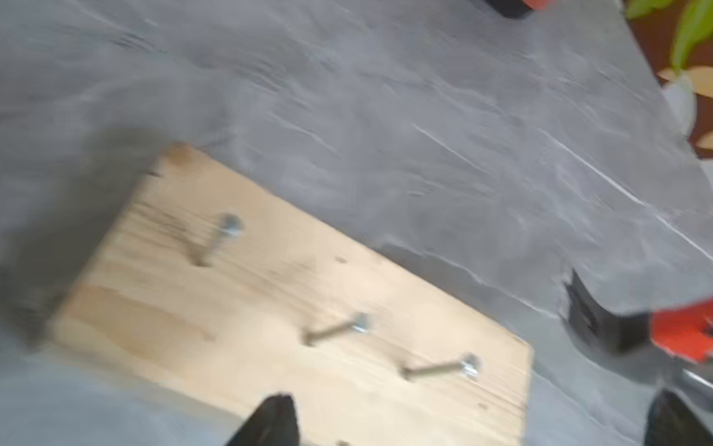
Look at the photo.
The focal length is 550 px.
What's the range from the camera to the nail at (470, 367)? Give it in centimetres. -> About 26.3 cm
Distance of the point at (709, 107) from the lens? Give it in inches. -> About 22.4 in
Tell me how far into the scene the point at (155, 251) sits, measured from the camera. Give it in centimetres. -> About 22.9 cm
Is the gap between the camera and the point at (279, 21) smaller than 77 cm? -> Yes
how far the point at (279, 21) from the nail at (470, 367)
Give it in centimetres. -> About 21.1 cm
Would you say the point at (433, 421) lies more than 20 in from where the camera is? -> No
